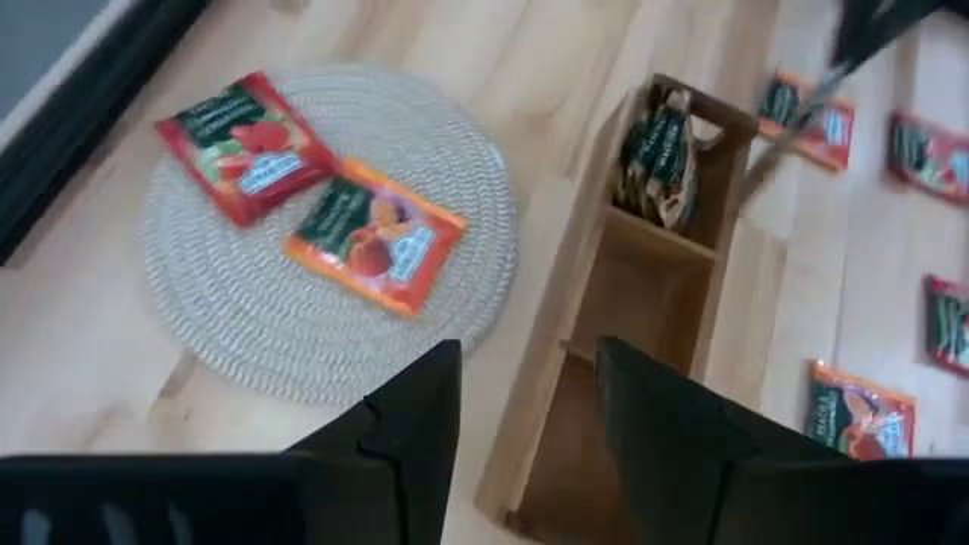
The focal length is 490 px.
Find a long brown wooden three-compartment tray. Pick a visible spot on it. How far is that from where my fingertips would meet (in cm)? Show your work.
Where the fingertips would meet: pixel (533, 363), depth ~ 11.0 cm
Long brown wooden three-compartment tray: pixel (638, 279), depth ~ 29.3 cm
Ahead = object depth - fingertip depth = 29.3 - 11.0 = 18.3 cm
Right of the fingertips ~ 8.0 cm
Down from the fingertips ~ -1.8 cm
Straight-line distance = sqrt(ahead**2 + right**2 + down**2) = sqrt(18.3**2 + 8.0**2 + (-1.8)**2) = 20.1 cm
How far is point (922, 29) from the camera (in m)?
0.42
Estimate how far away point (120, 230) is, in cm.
25.0
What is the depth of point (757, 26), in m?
0.38
